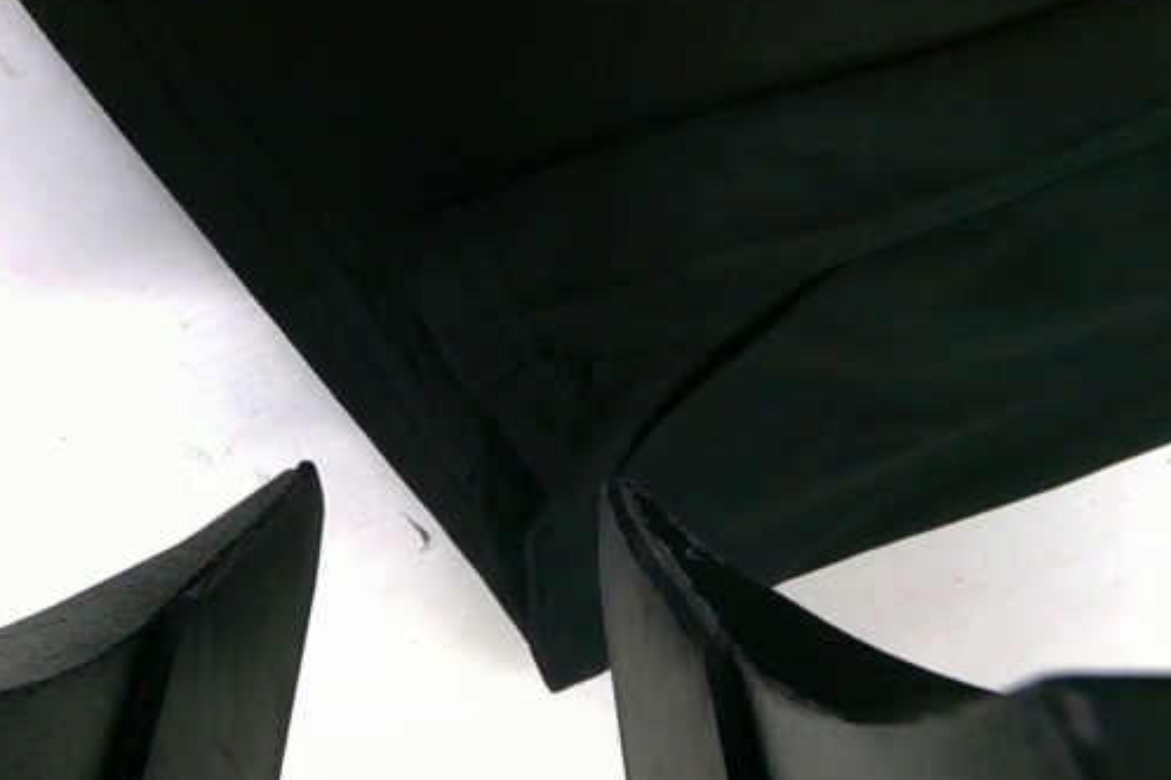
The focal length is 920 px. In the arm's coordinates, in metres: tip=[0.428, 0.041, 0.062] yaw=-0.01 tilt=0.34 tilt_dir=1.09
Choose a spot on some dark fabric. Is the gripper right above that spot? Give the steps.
Dark fabric: at (549, 111)
Where the gripper would land: (434, 361)
Error right in the picture ≈ 0.023 m
Error up in the picture ≈ 0.048 m
Picture right, in the arm's axes = (cos(yaw), sin(yaw)) = (cos(-0.01), sin(-0.01)) = (1.000, -0.010)
Picture up, in the arm's axes = (-sin(yaw), cos(yaw)) = (0.010, 1.000)
Move = error right × picture right + error up × picture up = 0.023 × (1.000, -0.010) + 0.048 × (0.010, 1.000) = (0.023, 0.048) m
Target = tip + move = (0.428, 0.041) + (0.023, 0.048) = (0.451, 0.089) m
Length of the move = √(0.023² + 0.048²) = 0.053 m
Lined up (within 0.02 m)? 0.053 ≥ 0.02, so no
